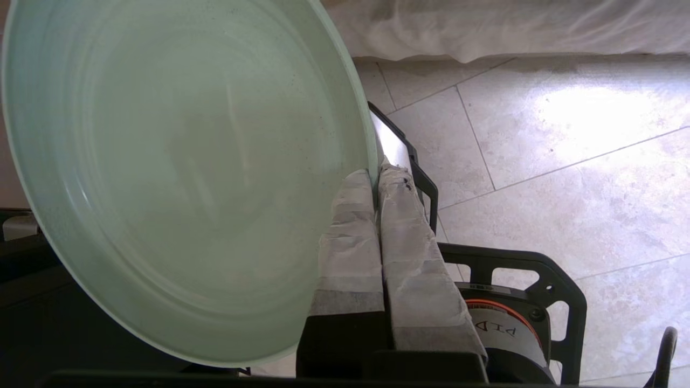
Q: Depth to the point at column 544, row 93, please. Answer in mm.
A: Estimated at 987 mm.
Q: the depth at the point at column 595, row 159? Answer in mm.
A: I'd estimate 987 mm.
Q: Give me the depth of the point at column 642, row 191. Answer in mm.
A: The depth is 965 mm.
